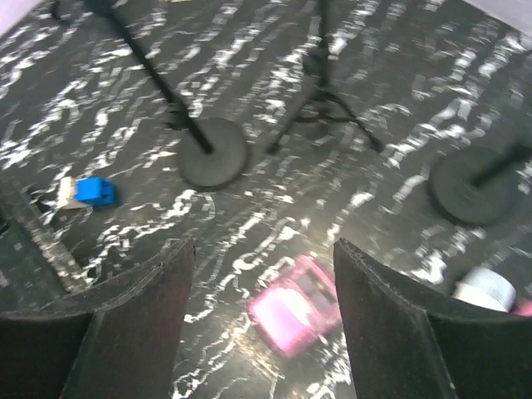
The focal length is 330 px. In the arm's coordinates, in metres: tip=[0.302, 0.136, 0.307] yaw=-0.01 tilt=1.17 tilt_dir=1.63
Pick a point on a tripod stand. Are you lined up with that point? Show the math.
Tripod stand: at (317, 66)
Going straight down, the gripper lands at: (298, 283)
Gap right in the picture ≈ 0.033 m
Gap up in the picture ≈ 0.205 m
Picture right, in the arm's axes = (cos(yaw), sin(yaw)) = (cos(-0.01), sin(-0.01)) = (1.000, -0.010)
Picture up, in the arm's axes = (-sin(yaw), cos(yaw)) = (0.010, 1.000)
Move = gap right × picture right + gap up × picture up = 0.033 × (1.000, -0.010) + 0.205 × (0.010, 1.000) = (0.035, 0.205) m
Target = tip + move = (0.302, 0.136) + (0.035, 0.205) = (0.337, 0.341) m
Distance to move = √(0.035² + 0.205²) = 0.208 m
Lined up (within 0.02 m)? 0.208 ≥ 0.02, so no
